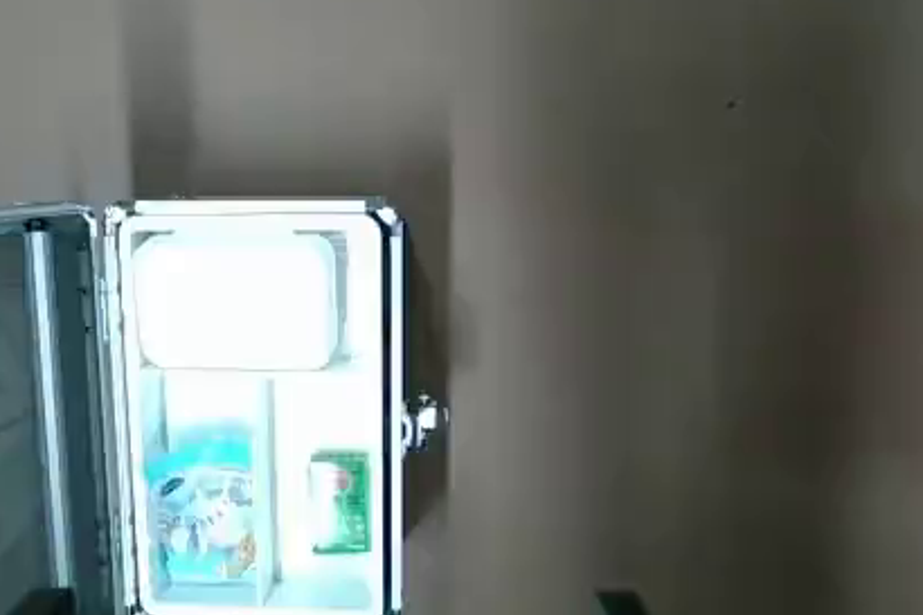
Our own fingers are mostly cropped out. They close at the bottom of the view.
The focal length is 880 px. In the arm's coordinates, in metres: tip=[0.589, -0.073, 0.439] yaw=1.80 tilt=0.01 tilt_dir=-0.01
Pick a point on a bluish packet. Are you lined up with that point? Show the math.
Bluish packet: pixel (203, 514)
Spot straight below the gripper: (384, 326)
Gap right in the picture ≈ -0.112 m
Gap up in the picture ≈ -0.120 m
Picture right, in the arm's axes = (cos(yaw), sin(yaw)) = (cos(1.80), sin(1.80)) = (-0.227, 0.974)
Picture up, in the arm's axes = (-sin(yaw), cos(yaw)) = (-0.974, -0.227)
Move = gap right × picture right + gap up × picture up = -0.112 × (-0.227, 0.974) + (-0.120) × (-0.974, -0.227) = (0.142, -0.082) m
New position = tip + move = (0.589, -0.073) + (0.142, -0.082) = (0.731, -0.155) m
Length of the move = √(0.142² + (-0.082)²) = 0.164 m
Lined up (within 0.02 m)? 0.164 ≥ 0.02, so no
